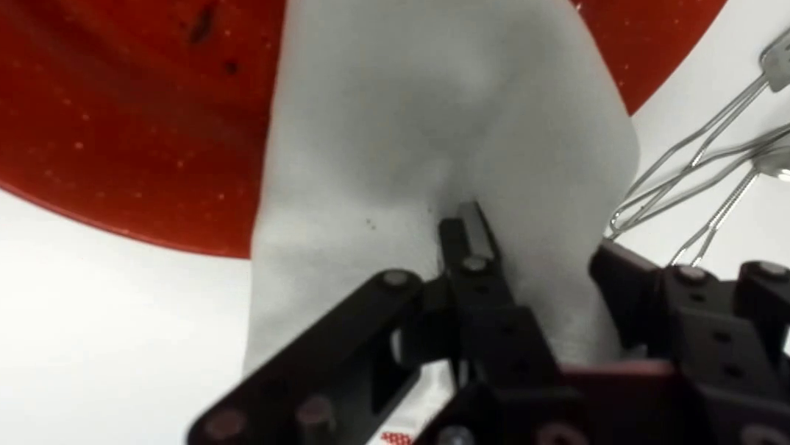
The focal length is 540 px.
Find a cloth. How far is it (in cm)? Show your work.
Pixel: (420, 84)
Opposite edges: (267, 143), (636, 169)
Size in the image = √((636 - 267)² + (169 - 143)²) = 370 px
True size ≈ 10.5 cm
Distance from the camera = focal length · true size / size in the image = 540 · 10.5 / 370 = 15.3 cm
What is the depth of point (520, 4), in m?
0.146
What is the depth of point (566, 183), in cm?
14.1
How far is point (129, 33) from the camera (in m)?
0.148
